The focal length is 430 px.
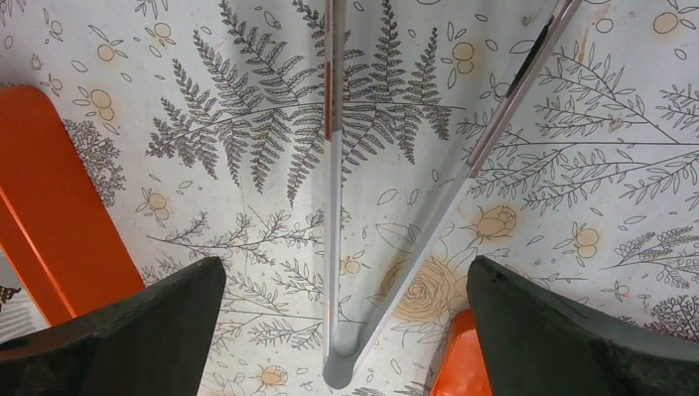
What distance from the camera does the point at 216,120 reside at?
0.711 feet

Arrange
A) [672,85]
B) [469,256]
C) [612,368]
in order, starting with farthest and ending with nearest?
[469,256]
[672,85]
[612,368]

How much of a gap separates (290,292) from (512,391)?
16.1cm

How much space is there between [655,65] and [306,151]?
156 millimetres

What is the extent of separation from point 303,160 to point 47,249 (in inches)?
5.21

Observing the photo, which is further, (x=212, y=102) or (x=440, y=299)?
(x=440, y=299)

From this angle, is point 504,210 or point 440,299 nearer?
point 504,210

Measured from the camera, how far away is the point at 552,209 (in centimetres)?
20.8

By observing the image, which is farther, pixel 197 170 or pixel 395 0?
pixel 197 170

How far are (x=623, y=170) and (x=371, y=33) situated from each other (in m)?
0.130

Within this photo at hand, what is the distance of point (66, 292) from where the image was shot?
210 mm

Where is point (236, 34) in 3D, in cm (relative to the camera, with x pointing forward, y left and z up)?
(19.9, 5.2, 7.6)

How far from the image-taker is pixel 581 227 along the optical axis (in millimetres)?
209

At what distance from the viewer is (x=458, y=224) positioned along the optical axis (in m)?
0.218

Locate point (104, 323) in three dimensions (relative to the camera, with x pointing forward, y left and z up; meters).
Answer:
(0.086, 0.050, -0.026)

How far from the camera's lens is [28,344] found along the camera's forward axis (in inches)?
2.86

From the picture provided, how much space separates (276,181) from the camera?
8.83 inches

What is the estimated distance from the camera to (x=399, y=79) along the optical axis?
0.644ft

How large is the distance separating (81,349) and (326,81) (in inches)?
6.17

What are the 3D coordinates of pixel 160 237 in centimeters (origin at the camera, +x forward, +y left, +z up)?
(24.9, 11.1, -2.3)

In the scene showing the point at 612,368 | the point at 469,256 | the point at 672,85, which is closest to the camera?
the point at 612,368

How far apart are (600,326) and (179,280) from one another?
100 millimetres

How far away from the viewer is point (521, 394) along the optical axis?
10.2cm
